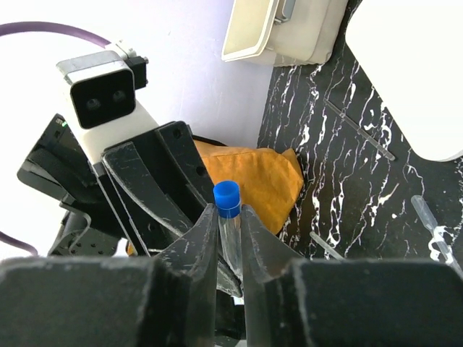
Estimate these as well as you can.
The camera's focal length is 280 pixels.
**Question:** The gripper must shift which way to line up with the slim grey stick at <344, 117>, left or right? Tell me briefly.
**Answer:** The slim grey stick at <344, 117>? right.

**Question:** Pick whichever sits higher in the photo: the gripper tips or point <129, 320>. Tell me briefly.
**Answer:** The gripper tips are higher in the photo.

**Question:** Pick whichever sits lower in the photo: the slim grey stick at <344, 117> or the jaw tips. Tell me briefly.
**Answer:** The jaw tips are lower in the photo.

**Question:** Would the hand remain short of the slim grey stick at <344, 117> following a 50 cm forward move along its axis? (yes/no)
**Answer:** No.

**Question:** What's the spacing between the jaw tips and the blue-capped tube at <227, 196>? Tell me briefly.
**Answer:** Around 1.6 cm, I'd say.

